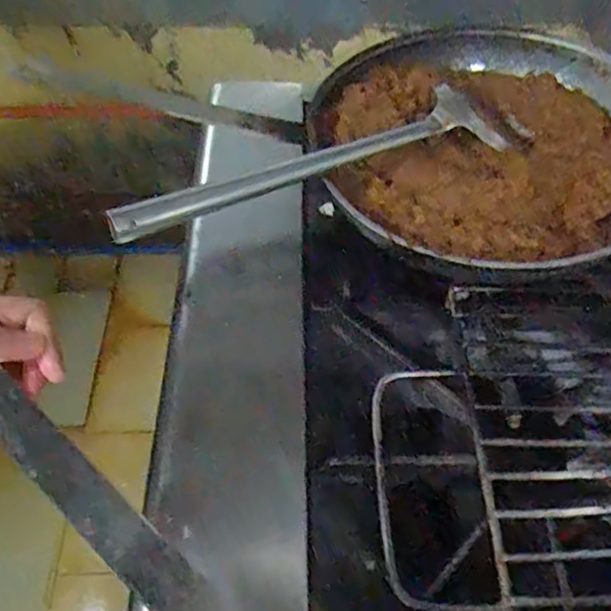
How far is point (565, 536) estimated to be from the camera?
349 mm

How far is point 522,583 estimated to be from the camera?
334mm

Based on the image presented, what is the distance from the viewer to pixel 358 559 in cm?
35.9

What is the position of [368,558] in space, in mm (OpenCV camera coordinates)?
(40, 159, 360)

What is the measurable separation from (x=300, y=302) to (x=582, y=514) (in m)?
0.251

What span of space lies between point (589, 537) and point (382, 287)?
0.733ft

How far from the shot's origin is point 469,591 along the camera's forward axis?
0.336m

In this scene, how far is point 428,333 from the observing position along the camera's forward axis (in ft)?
1.506

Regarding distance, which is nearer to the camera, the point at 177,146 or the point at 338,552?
the point at 338,552

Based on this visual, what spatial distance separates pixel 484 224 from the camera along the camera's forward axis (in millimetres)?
442

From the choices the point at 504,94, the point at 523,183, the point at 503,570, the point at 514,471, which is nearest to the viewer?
the point at 503,570

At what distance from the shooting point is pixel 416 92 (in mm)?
563

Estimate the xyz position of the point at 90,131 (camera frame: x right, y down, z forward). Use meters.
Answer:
(-0.163, -0.132, 0.435)

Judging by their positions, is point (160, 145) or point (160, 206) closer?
point (160, 206)

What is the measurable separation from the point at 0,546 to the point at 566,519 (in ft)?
3.518

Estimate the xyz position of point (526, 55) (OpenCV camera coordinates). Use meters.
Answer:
(0.220, -0.250, 0.571)

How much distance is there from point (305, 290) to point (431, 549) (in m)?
0.220

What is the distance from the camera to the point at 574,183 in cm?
47.7

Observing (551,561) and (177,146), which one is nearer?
(551,561)

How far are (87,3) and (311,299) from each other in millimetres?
262

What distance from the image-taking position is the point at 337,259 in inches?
18.76

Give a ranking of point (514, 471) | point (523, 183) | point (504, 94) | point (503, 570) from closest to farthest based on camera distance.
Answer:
point (503, 570) → point (514, 471) → point (523, 183) → point (504, 94)

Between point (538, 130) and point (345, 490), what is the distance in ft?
1.191
